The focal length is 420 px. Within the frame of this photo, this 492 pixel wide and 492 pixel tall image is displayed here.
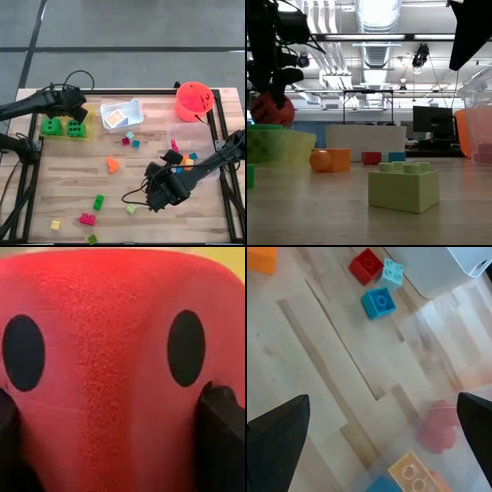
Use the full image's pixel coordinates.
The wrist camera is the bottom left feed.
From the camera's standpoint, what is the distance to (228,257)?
0.753ft

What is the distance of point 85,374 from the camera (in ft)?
0.264

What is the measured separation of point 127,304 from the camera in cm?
8.2

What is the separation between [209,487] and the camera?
0.292 feet

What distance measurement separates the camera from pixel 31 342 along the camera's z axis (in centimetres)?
8.6

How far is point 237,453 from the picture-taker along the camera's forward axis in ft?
0.257

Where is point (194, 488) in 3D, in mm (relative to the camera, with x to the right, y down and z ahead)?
(15, 26, 96)

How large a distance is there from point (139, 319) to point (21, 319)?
0.083ft

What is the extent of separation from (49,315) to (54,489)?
0.035 m

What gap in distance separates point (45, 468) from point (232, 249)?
173 millimetres

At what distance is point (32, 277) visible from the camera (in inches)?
3.37

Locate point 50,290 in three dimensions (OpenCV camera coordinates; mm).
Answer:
(-15, -16, 83)

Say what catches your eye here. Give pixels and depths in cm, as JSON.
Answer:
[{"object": "red dotted die", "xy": [94, 380], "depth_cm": 8.0}]

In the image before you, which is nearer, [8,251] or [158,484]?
[158,484]

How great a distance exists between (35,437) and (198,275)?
5.0cm

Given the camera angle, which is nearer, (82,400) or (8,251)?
(82,400)

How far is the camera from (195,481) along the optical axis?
0.312ft

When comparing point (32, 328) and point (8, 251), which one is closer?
point (32, 328)
